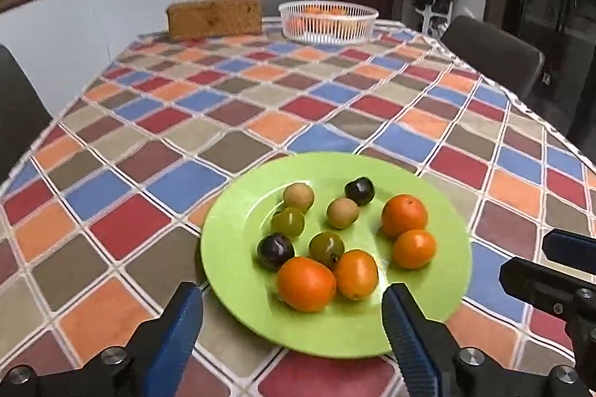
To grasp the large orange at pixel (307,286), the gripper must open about 1.5 inches.
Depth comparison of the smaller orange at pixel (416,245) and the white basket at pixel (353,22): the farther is the white basket.
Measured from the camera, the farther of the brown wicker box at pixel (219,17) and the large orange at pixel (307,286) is the brown wicker box.
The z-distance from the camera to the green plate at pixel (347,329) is 8.4 inches.
